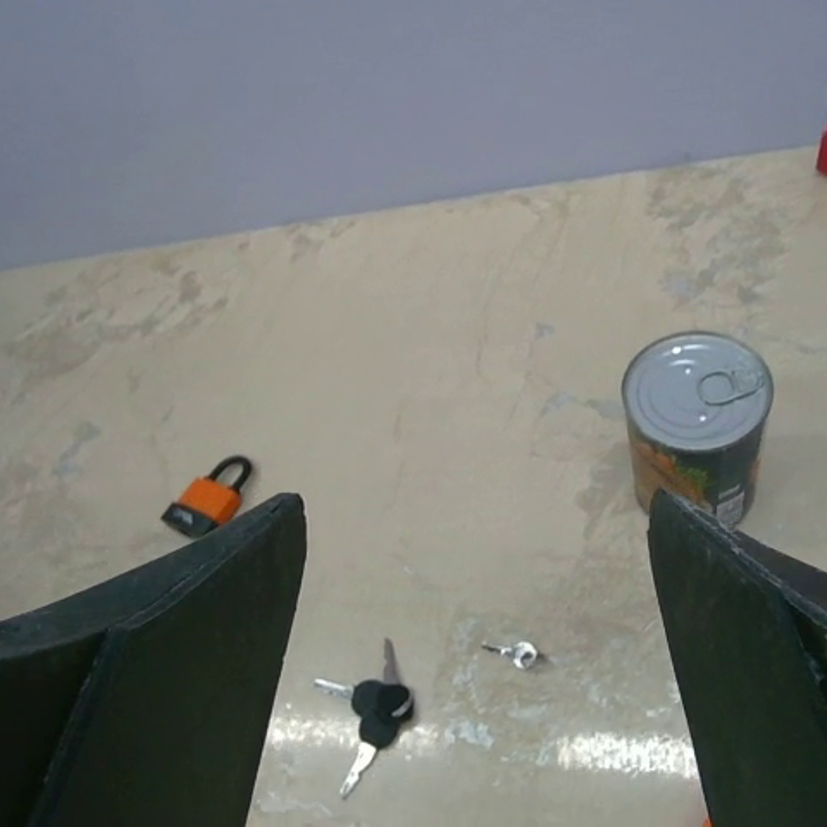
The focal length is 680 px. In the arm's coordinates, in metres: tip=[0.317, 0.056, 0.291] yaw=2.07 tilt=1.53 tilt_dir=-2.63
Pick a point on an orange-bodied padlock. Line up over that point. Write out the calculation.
Orange-bodied padlock: at (209, 503)
Going straight down, the gripper lands at: (614, 758)
Offset right in the picture ≈ -0.272 m
Offset up in the picture ≈ 0.177 m
Picture right, in the arm's axes = (cos(yaw), sin(yaw)) = (cos(2.07), sin(2.07)) = (-0.479, 0.878)
Picture up, in the arm's axes = (-sin(yaw), cos(yaw)) = (-0.878, -0.479)
Move = offset right × picture right + offset up × picture up = -0.272 × (-0.479, 0.878) + 0.177 × (-0.878, -0.479) = (-0.025, -0.324) m
Target = tip + move = (0.317, 0.056) + (-0.025, -0.324) = (0.292, -0.268) m
Length of the move = √((-0.025)² + (-0.324)²) = 0.325 m
Lined up before the move (within 0.02 m)? 0.325 ≥ 0.02, so no
